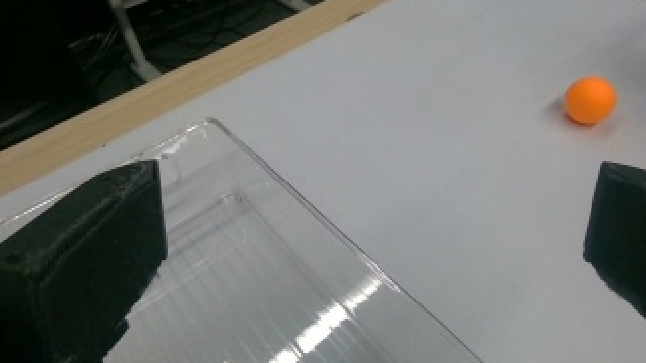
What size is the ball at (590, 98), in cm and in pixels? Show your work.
True size ~ 4.2 cm
Edges: (590, 76), (590, 125)
Apparent size = 125 - 76 = 49 px
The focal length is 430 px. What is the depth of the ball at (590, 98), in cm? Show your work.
Distance = focal length * true size / apparent size = 430 * 4.2 / 49 = 36.9 cm
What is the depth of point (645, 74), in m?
0.427
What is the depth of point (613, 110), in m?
0.363
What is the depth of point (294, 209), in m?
0.334
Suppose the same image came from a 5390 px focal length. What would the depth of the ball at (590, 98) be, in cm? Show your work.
Distance = focal length * true size / apparent size = 5390 * 4.2 / 49 = 462.0 cm
